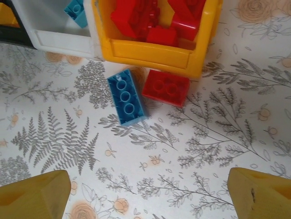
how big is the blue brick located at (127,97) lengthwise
~6.6 centimetres

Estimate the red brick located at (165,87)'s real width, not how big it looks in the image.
~3.4 centimetres

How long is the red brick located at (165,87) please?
~5.0 centimetres

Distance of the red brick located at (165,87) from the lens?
~20.4 centimetres

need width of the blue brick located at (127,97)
~3.3 centimetres

